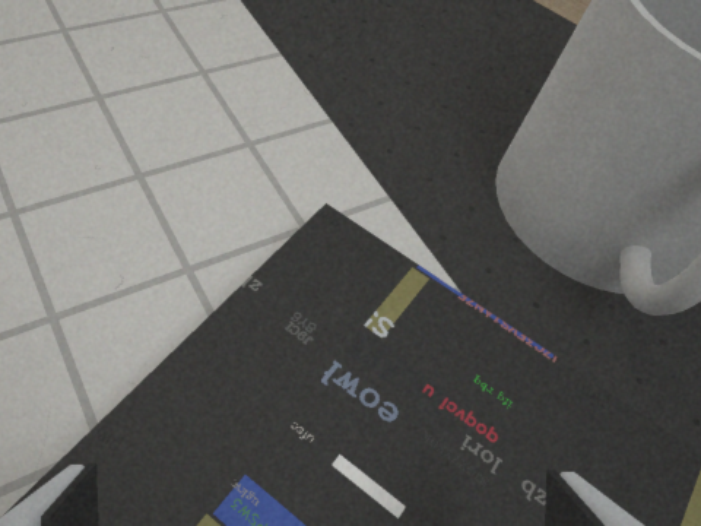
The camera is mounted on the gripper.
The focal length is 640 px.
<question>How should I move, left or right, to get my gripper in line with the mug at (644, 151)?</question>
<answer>Right</answer>
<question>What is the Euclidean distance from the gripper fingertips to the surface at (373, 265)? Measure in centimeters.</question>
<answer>10.1 cm</answer>
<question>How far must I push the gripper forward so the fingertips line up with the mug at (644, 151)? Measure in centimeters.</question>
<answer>7.9 cm</answer>
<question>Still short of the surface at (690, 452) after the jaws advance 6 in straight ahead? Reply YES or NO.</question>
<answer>NO</answer>
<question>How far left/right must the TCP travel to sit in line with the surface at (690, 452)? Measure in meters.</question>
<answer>0.113 m right</answer>
